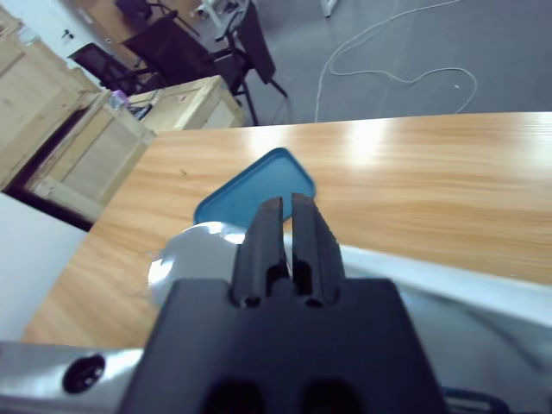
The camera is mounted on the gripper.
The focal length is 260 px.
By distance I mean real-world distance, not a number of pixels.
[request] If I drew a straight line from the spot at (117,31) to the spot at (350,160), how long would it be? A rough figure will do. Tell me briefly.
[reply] Somewhere around 4.6 m.
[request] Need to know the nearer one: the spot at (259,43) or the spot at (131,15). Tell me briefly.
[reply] It's the spot at (259,43).
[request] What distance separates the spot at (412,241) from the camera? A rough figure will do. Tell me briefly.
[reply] About 0.3 m from the camera.
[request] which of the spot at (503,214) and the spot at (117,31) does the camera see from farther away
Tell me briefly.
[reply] Looks like the spot at (117,31).
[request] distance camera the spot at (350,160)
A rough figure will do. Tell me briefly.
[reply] I'd say 0.4 m.
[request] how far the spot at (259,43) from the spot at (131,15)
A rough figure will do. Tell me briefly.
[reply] approx 3.3 m
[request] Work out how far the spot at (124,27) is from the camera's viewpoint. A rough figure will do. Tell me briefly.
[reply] About 3.5 m from the camera.
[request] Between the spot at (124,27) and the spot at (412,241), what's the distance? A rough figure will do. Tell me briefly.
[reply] Looks like 4.8 m.
